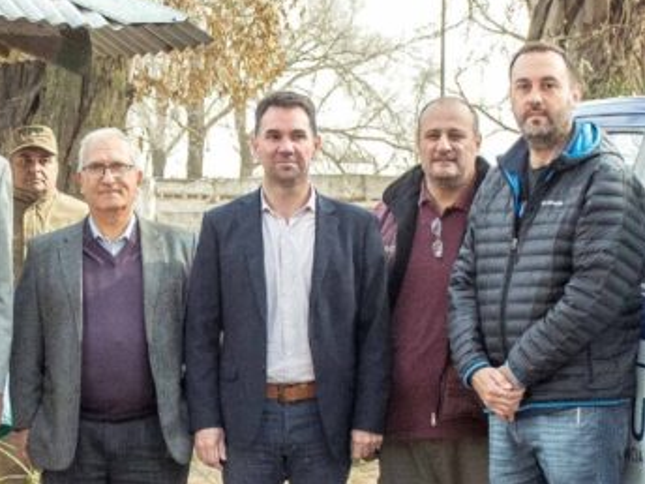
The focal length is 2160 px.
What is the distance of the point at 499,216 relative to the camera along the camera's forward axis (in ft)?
21.5

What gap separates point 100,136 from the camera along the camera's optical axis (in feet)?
23.1

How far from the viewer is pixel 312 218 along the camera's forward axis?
6995 mm

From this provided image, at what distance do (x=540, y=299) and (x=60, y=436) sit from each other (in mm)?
1687

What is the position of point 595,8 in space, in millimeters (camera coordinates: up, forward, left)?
(1887, 17904, -2177)

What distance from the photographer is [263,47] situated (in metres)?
19.6

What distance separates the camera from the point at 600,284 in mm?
6214

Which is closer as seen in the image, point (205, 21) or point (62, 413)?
point (62, 413)

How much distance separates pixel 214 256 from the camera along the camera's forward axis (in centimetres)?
699

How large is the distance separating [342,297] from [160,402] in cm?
70

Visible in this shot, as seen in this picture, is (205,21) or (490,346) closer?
(490,346)

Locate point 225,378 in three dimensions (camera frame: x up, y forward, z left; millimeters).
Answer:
(-438, 6994, 311)

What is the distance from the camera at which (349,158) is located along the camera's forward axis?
46599 millimetres

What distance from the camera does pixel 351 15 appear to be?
1959 inches

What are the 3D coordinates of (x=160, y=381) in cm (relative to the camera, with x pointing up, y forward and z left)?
(-46, 706, 53)

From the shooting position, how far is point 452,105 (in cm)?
708

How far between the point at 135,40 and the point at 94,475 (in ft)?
9.67

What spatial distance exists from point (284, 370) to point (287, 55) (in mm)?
14220

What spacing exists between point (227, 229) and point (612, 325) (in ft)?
4.49

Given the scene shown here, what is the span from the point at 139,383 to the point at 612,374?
162 centimetres
